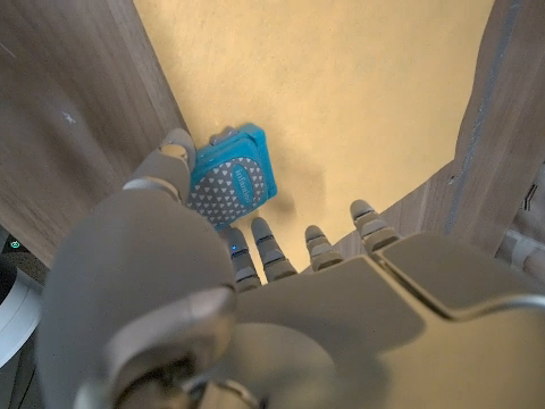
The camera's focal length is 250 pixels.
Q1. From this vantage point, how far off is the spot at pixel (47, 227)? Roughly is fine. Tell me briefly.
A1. The spot at pixel (47, 227) is at a depth of 14 centimeters.

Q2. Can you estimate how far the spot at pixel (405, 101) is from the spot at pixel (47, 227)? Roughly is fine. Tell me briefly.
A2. distance from the spot at pixel (47, 227) to the spot at pixel (405, 101) is roughly 32 centimeters

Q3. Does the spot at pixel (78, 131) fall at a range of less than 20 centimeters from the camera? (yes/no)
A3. Yes.

